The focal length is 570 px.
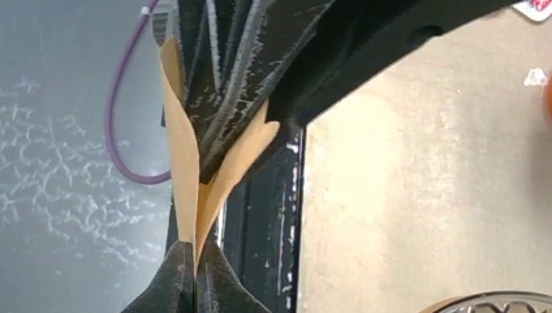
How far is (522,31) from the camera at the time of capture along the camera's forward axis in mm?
494

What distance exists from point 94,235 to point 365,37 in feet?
1.349

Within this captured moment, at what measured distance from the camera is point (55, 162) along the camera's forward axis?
20.71 inches

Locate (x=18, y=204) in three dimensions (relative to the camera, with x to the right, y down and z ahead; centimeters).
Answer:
(-24.8, 4.5, 51.8)

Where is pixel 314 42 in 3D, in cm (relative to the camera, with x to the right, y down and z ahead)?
(0.9, -2.9, 14.9)

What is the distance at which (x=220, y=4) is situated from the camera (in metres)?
0.154

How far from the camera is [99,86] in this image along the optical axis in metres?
0.545

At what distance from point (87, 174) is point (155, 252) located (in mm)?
105

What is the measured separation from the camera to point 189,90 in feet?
0.549

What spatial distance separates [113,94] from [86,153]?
6.3cm

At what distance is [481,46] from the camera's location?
49.7cm

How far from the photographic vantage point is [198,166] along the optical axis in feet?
0.481

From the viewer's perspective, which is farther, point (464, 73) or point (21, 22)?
point (21, 22)

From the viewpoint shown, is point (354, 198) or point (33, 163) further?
point (33, 163)

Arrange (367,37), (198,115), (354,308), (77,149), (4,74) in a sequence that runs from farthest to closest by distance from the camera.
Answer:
(4,74) > (77,149) > (354,308) > (198,115) > (367,37)

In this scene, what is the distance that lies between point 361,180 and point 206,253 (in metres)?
0.358

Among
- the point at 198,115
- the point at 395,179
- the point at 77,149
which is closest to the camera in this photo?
the point at 198,115

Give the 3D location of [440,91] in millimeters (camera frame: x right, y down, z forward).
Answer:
(133, -52, 490)

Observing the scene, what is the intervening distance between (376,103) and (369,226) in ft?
0.347

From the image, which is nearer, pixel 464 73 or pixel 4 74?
pixel 464 73

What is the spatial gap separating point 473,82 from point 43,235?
39.8cm

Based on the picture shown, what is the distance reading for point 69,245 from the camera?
495 mm

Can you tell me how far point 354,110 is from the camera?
0.498 meters
